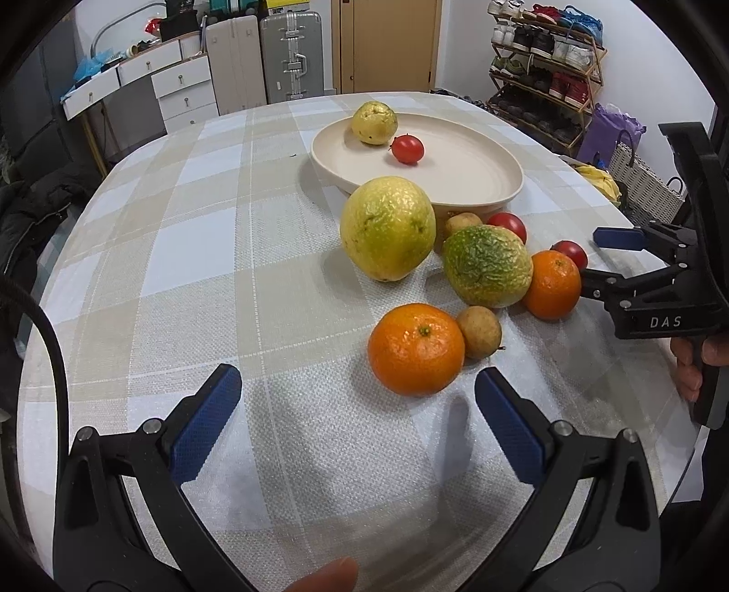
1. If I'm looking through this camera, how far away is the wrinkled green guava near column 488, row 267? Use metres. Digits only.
0.125
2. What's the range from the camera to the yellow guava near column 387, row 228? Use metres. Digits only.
0.130
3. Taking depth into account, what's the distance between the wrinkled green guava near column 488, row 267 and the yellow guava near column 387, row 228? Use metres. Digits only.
0.052
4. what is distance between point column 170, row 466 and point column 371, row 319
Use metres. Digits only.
0.118
